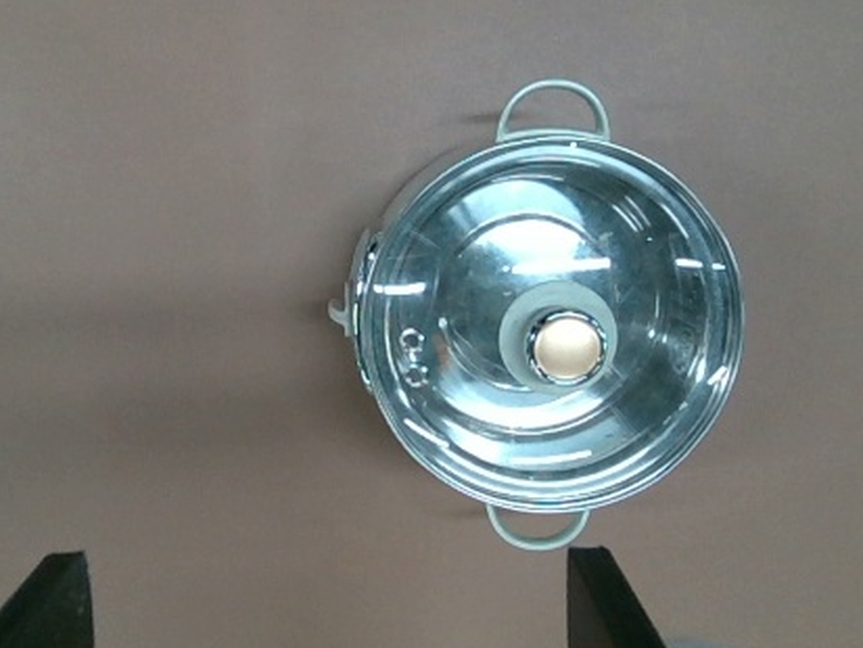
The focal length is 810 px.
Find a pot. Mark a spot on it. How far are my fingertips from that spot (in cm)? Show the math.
Where the fingertips would meet: pixel (330, 563), depth ≈ 16.4 cm
Pot: pixel (538, 312), depth ≈ 47.0 cm
Ahead = object depth − fingertip depth = 47.0 − 16.4 = 30.6 cm
Right of the fingertips ≈ 10.0 cm
Down from the fingertips ≈ -3.4 cm
Total distance = √(ahead² + right² + down²) = √(30.6² + 10.0² + (-3.4)²) = 32.4 cm
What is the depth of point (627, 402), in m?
0.561
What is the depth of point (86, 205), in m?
0.639
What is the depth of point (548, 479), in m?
0.542
